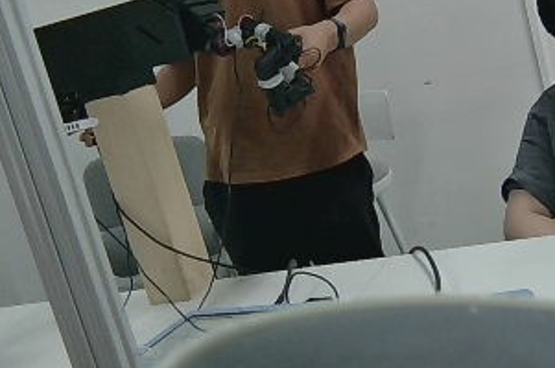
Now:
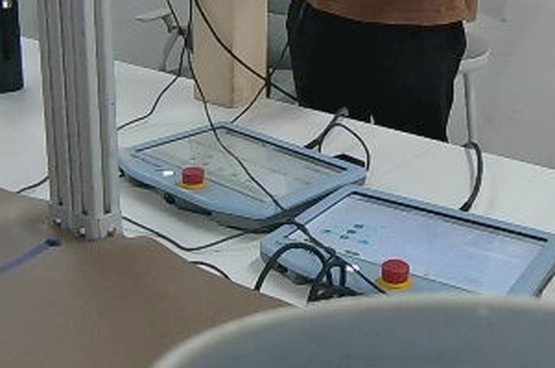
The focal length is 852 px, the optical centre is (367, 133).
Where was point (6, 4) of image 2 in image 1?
out of view
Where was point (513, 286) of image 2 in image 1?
hidden
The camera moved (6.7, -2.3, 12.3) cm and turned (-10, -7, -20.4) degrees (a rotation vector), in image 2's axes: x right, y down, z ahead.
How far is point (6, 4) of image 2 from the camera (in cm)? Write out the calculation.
Same point in image 1: out of view, so can't triangulate
Depth by eye: about 146.7 cm
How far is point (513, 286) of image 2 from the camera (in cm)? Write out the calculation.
Same point in image 1: hidden, so can't triangulate
Depth by eye: about 87.3 cm
